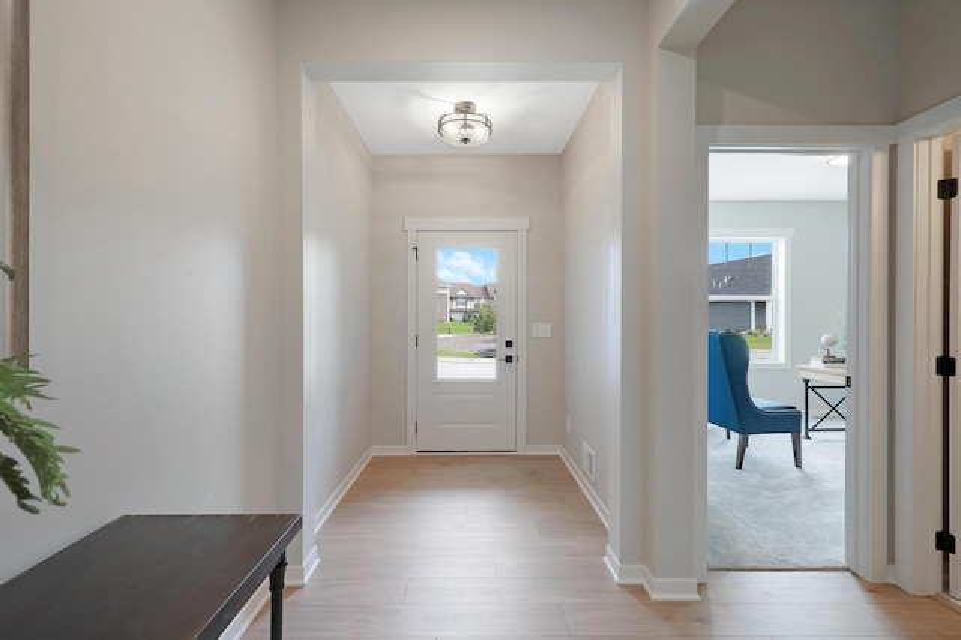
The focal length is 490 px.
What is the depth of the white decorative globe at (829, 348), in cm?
498.8
